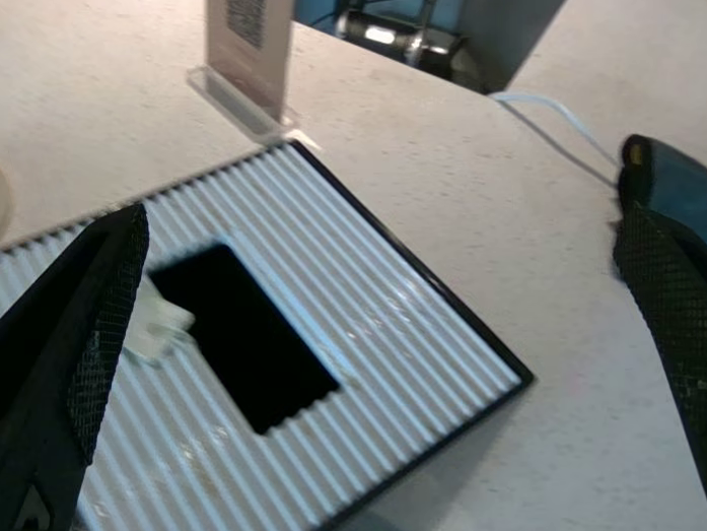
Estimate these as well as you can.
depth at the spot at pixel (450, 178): 49.3 centimeters
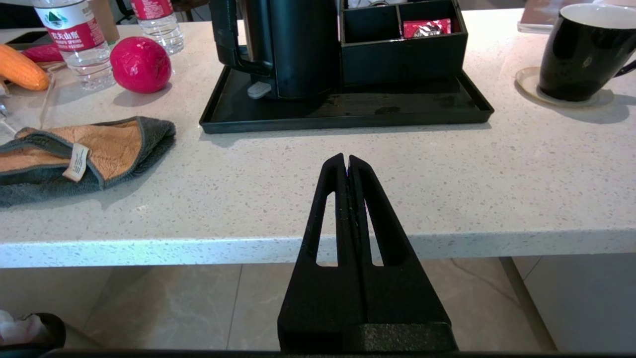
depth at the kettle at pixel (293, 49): 40.0 centimeters
